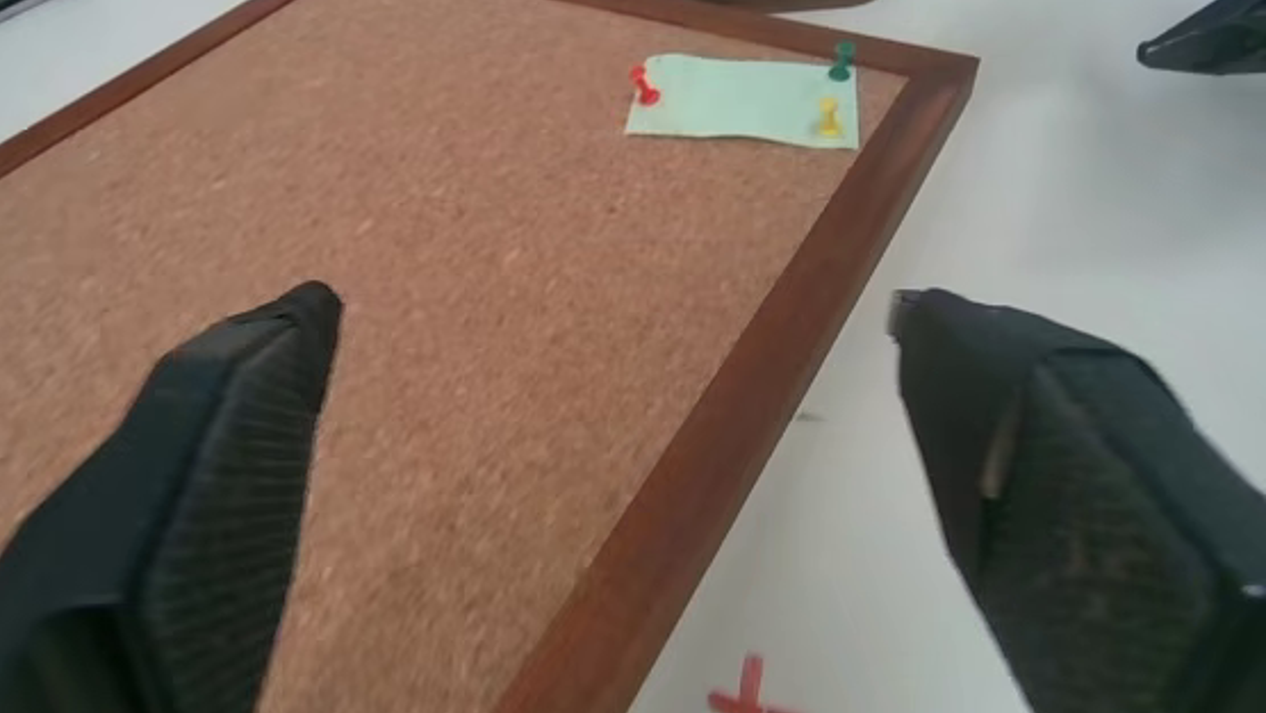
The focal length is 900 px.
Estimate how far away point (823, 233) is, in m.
0.249
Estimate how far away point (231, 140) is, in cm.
31.9
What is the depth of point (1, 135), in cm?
36.4
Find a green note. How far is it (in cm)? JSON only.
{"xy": [768, 101], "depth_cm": 30.3}
